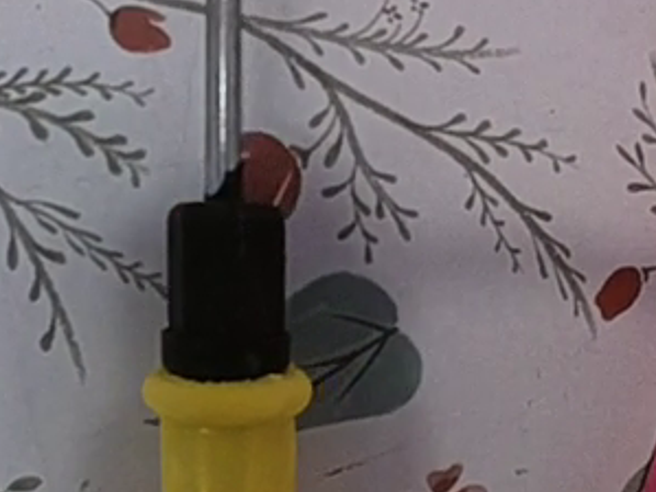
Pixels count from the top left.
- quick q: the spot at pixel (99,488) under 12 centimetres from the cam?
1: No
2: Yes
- 2
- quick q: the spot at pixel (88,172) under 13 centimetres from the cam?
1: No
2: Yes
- 2
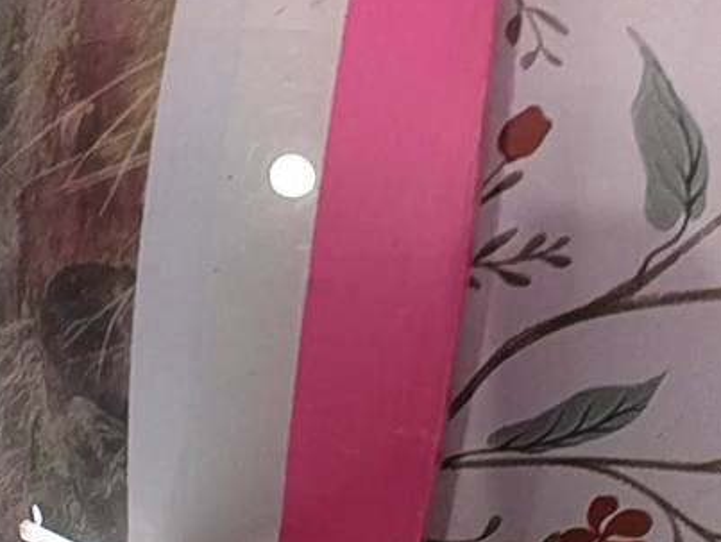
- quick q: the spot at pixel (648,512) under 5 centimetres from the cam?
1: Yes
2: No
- 2
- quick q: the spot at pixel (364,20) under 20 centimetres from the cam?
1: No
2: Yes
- 2
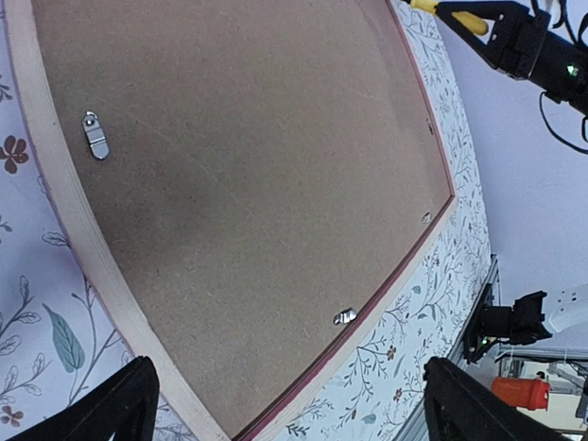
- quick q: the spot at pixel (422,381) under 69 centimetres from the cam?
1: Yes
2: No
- 1
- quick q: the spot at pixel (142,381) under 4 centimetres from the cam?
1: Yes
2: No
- 2
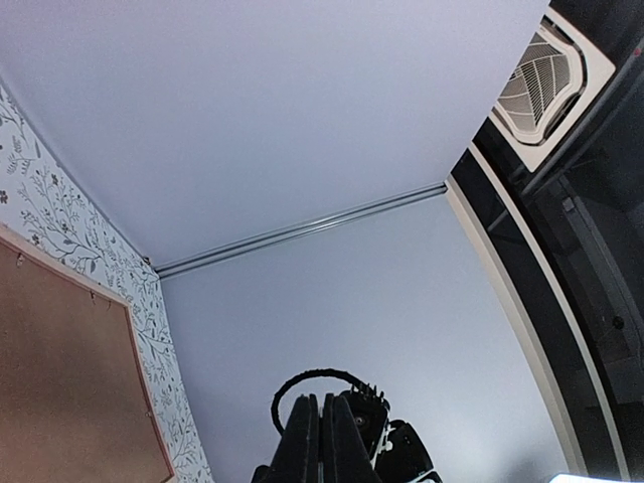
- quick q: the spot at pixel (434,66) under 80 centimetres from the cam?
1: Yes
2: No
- 1
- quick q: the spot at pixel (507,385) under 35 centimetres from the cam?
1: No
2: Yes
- 1
